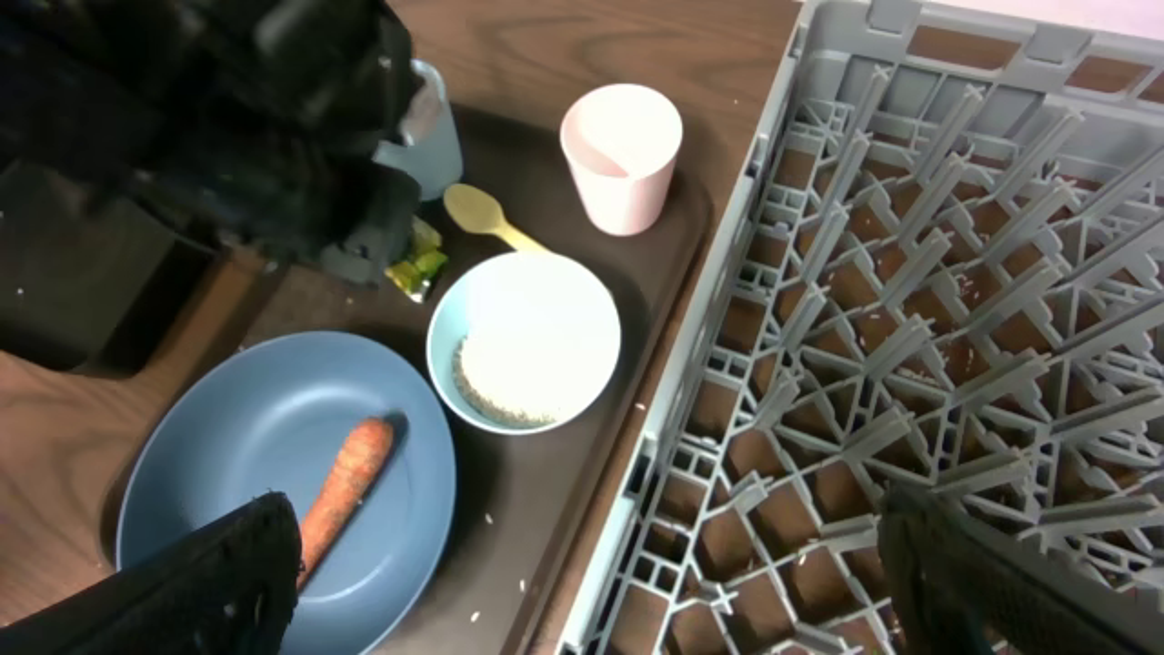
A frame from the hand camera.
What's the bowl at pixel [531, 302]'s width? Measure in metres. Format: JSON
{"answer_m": 0.120}

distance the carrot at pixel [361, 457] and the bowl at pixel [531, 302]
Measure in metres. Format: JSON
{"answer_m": 0.147}

